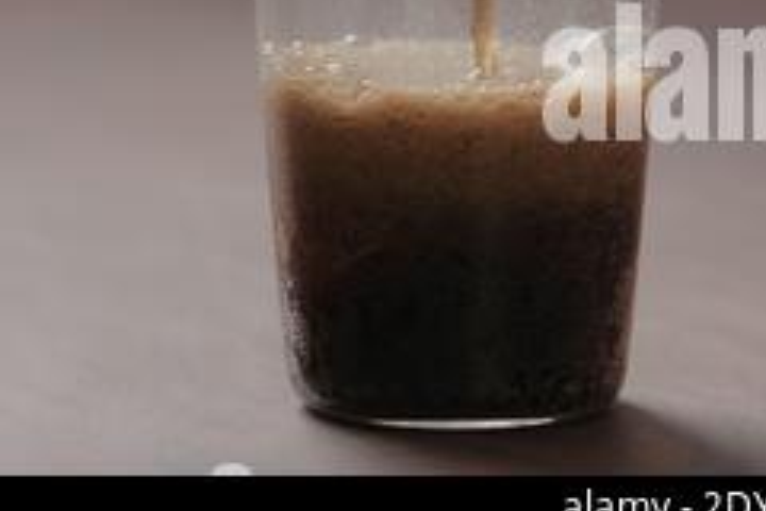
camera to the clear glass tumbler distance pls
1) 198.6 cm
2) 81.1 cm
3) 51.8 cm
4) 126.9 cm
2)
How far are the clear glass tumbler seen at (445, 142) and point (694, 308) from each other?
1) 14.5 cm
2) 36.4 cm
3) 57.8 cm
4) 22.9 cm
1)
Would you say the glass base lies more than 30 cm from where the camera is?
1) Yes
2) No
1)
